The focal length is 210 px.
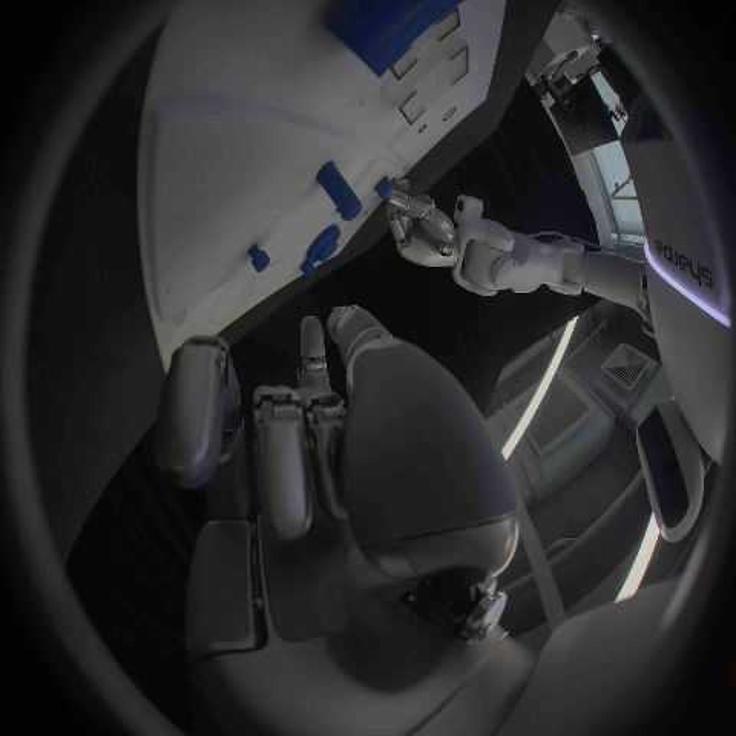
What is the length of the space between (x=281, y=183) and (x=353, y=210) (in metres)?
0.055

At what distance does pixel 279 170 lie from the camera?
0.098 m

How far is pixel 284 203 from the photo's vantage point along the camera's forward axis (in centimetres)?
13.0

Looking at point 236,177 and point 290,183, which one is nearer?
point 236,177

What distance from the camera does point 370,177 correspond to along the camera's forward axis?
22.3 centimetres

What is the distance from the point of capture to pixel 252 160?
0.249 feet

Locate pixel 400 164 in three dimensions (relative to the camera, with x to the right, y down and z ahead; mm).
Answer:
(58, -239, 248)

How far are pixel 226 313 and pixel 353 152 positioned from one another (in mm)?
197

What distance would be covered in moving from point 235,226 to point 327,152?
7.6cm

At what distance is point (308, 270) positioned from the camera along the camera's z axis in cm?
31.3

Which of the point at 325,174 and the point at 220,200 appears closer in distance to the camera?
the point at 220,200

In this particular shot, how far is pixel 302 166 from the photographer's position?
11.0cm

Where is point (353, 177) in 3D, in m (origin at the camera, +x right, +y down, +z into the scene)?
(-0.010, -0.171, 0.196)

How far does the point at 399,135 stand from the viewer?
7.05 inches

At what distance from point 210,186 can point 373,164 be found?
20.1 centimetres

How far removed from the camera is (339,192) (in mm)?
134

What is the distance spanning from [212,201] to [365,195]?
0.241 m

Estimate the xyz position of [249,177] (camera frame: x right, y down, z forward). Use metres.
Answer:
(-0.061, -0.082, 0.084)

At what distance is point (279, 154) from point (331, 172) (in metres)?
0.053

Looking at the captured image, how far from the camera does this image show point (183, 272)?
0.091 m
